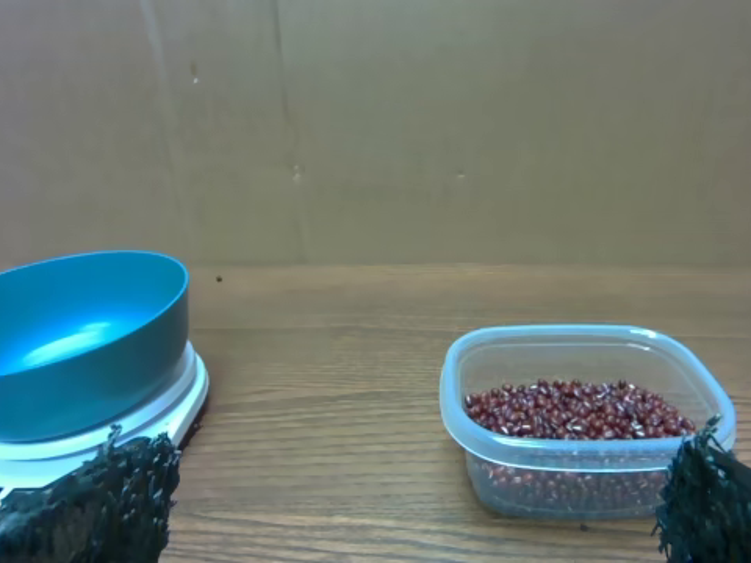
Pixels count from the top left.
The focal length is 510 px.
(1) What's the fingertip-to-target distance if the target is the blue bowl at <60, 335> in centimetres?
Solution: 41.4 cm from the fingertips.
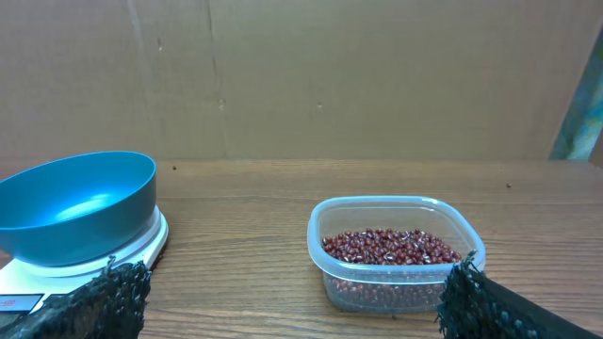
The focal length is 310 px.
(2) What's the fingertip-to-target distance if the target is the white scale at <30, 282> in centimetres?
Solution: 35.6 cm from the fingertips.
